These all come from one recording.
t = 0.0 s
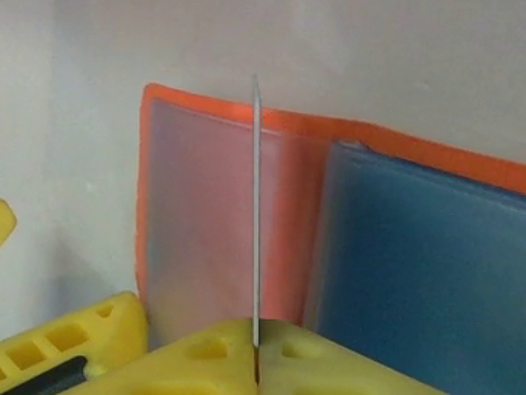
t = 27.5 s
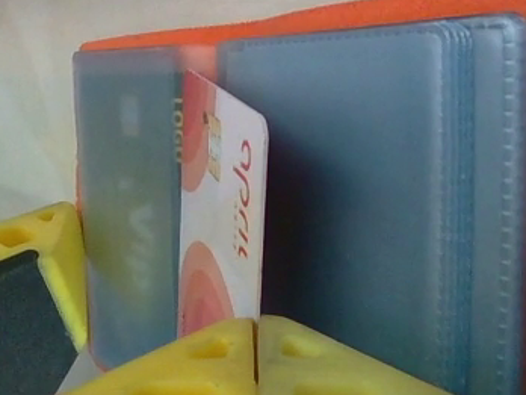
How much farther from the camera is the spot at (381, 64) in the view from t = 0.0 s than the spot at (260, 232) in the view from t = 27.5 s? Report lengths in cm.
3.5 cm
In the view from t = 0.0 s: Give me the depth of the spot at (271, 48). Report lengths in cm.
Around 15.5 cm
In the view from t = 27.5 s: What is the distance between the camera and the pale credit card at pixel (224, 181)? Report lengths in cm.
Around 10.4 cm
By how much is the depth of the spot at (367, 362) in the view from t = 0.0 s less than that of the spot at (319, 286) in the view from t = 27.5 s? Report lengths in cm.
2.4 cm
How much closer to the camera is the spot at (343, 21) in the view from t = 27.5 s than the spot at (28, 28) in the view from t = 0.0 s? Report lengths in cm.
20.3 cm
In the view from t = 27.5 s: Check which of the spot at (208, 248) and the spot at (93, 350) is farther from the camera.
The spot at (93, 350)
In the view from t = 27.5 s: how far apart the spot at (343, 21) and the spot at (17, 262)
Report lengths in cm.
Around 9.4 cm
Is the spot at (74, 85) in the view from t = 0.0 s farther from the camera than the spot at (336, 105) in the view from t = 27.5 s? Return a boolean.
True
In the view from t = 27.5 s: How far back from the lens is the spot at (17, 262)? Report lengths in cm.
Around 14.2 cm
